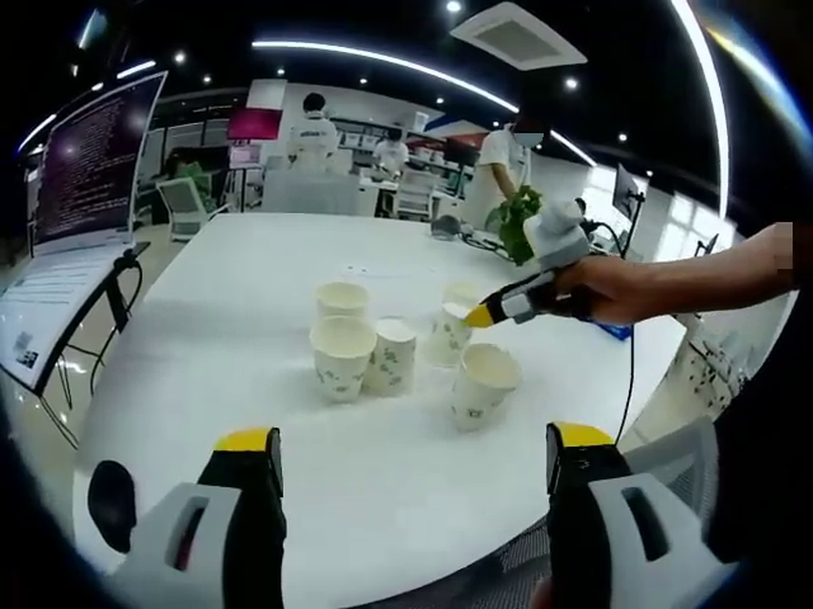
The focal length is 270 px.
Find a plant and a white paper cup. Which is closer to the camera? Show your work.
Plant: pixel (524, 206), depth ≈ 76.6 cm
White paper cup: pixel (343, 341), depth ≈ 28.4 cm
Depths: 28.4 < 76.6
Closer to the camera: white paper cup
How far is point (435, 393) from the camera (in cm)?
34.9
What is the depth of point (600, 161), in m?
4.135
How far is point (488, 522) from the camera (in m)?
0.196
